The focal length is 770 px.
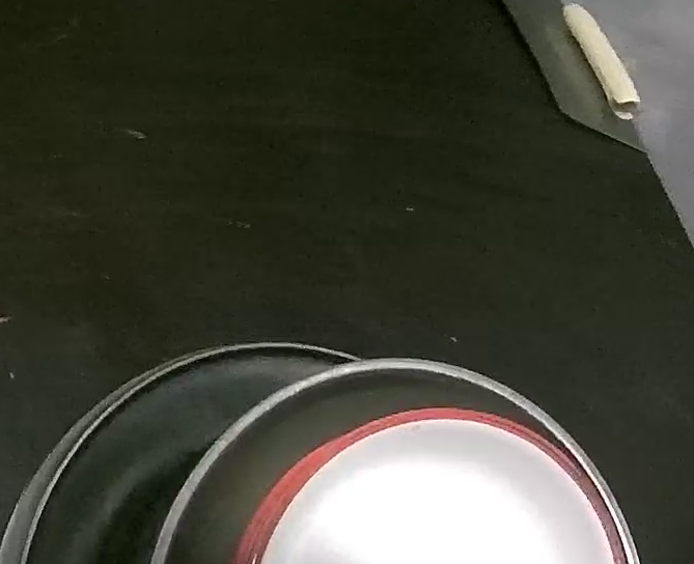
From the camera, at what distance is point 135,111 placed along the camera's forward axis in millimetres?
288

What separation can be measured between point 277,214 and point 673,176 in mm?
299

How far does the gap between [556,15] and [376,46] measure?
19.5 cm

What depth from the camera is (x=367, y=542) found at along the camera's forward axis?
157 mm

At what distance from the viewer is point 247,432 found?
15.9 centimetres

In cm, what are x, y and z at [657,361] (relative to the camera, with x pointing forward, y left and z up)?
(37.3, -16.0, -3.3)

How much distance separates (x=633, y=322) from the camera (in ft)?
1.236

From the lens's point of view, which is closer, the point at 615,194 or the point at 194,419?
the point at 194,419

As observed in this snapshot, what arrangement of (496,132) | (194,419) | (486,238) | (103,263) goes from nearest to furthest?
(194,419), (103,263), (486,238), (496,132)

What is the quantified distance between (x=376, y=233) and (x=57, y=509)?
0.180m

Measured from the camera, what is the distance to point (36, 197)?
0.247 metres

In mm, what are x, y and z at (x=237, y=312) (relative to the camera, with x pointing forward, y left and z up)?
(261, 37, -10)

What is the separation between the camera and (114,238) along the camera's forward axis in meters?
0.253

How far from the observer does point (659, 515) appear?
1.050 feet

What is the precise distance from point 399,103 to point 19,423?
0.240 metres

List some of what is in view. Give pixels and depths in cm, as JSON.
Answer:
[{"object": "white red-rimmed plate", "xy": [447, 553], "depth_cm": 16.3}, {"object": "dark counter", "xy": [209, 138], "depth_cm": 29.8}]

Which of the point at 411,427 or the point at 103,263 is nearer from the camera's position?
the point at 411,427

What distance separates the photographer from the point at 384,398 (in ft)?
0.561
